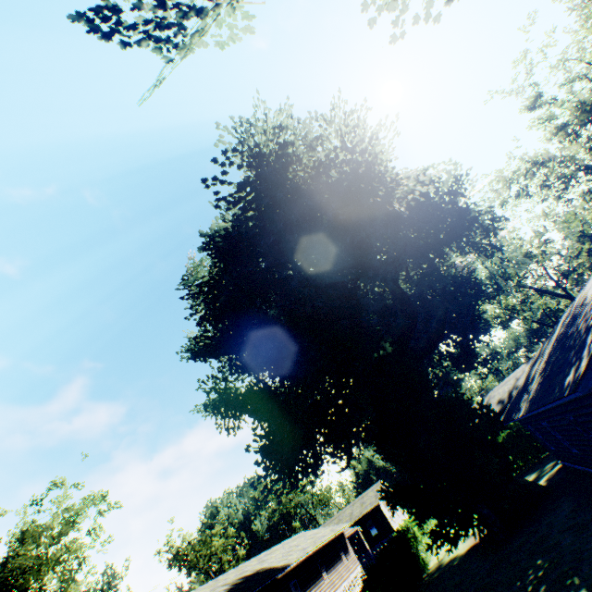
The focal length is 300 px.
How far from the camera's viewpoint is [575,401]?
9469mm

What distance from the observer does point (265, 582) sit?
19.9 m

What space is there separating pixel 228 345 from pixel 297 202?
39.2ft

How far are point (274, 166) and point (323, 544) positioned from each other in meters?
34.6

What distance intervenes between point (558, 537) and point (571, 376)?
977 cm

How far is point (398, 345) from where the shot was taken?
66.6 ft

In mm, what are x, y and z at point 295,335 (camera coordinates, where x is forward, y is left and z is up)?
(19656, 31, -2611)

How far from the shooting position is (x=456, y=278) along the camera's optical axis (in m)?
25.1

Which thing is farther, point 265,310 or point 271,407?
point 265,310

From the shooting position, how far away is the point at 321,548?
2880 centimetres

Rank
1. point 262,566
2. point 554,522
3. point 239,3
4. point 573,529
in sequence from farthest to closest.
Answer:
point 262,566, point 554,522, point 573,529, point 239,3

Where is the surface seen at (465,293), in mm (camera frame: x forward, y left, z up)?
(25469, -14605, 199)

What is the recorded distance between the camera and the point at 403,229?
19547 millimetres

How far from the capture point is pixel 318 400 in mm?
21797

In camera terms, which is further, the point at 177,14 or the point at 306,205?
the point at 306,205

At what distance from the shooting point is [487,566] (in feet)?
42.5

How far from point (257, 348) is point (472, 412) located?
549 inches

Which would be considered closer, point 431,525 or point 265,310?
point 265,310

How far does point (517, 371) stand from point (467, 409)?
22.5 m

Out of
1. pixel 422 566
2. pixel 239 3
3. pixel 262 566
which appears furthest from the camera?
pixel 262 566

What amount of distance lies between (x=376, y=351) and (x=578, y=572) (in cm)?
1356

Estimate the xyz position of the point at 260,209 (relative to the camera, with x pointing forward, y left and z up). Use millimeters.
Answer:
(15484, 1863, 4524)

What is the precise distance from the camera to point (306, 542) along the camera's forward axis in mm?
29016
